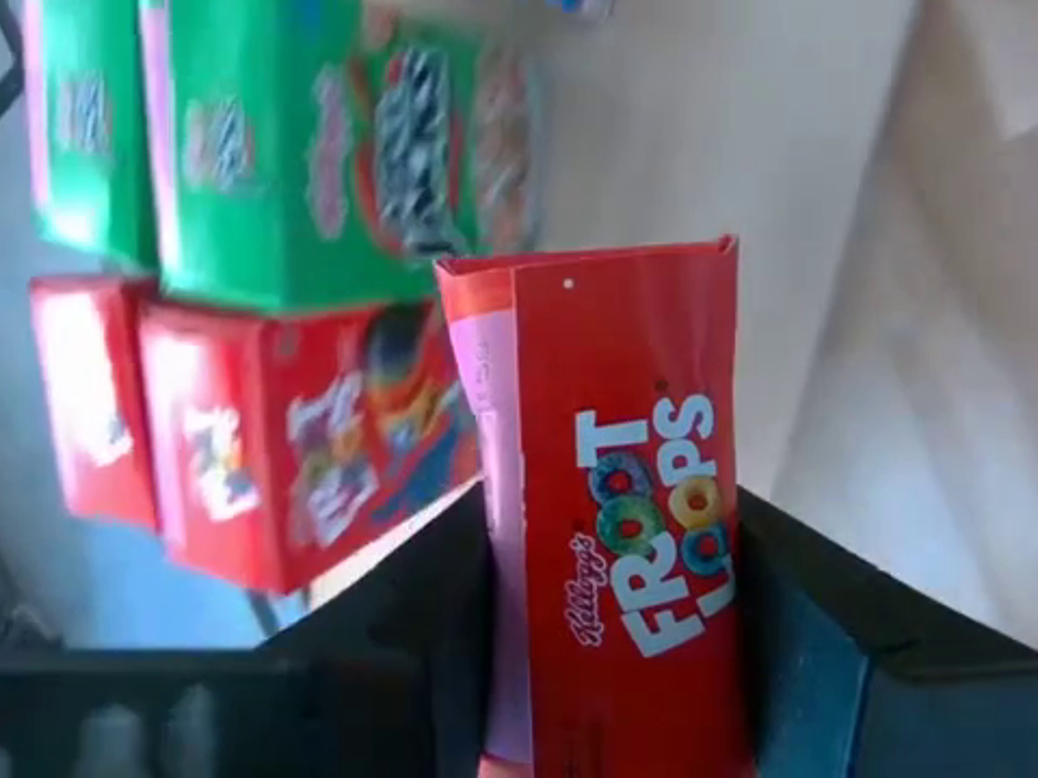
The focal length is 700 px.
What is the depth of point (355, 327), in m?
0.180
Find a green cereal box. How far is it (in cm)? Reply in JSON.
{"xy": [355, 111], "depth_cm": 16.2}
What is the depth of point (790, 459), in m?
0.276
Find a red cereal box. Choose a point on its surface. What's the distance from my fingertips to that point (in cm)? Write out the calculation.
Where the fingertips would meet: at (615, 518), depth ~ 11.0 cm
Red cereal box: at (595, 331), depth ~ 7.7 cm
Ahead = object depth - fingertip depth = 7.7 - 11.0 = -3.3 cm
Right of the fingertips ~ -0.5 cm
Down from the fingertips ~ -2.6 cm
Distance = sqrt(ahead**2 + right**2 + down**2) = sqrt((-3.3)**2 + (-0.5)**2 + (-2.6)**2) = 4.2 cm
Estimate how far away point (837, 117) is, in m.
0.203
